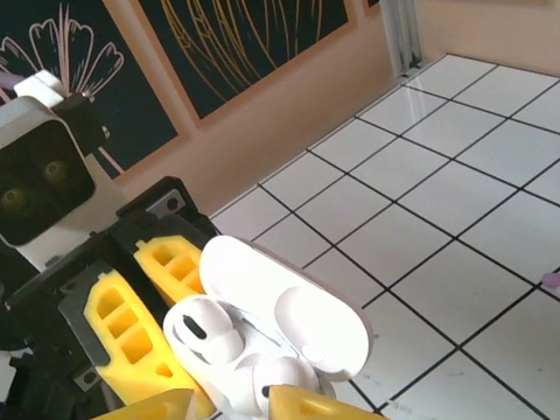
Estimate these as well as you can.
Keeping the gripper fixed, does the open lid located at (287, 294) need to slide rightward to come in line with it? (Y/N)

N

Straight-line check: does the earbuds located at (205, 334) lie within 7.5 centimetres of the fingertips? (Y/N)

Y

